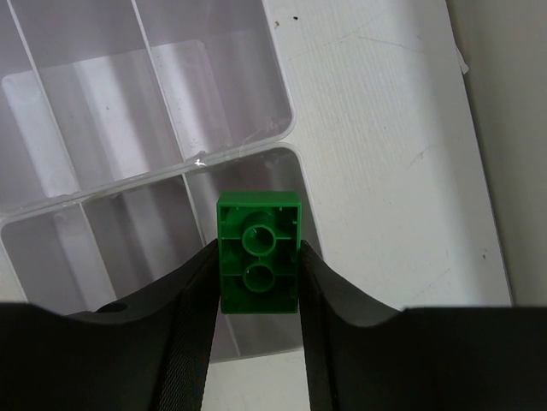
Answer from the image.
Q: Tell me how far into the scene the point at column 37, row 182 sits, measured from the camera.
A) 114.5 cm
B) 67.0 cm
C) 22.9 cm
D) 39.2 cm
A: C) 22.9 cm
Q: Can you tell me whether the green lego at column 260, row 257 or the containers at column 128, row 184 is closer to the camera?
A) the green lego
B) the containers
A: A) the green lego
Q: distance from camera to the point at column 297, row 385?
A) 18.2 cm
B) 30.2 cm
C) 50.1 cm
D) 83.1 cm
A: B) 30.2 cm
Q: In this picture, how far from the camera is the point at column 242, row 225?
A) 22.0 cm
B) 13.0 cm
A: B) 13.0 cm
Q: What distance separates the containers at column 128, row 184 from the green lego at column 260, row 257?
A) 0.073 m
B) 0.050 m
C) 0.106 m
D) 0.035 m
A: A) 0.073 m
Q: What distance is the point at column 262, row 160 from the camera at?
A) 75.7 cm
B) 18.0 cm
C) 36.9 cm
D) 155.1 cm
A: B) 18.0 cm
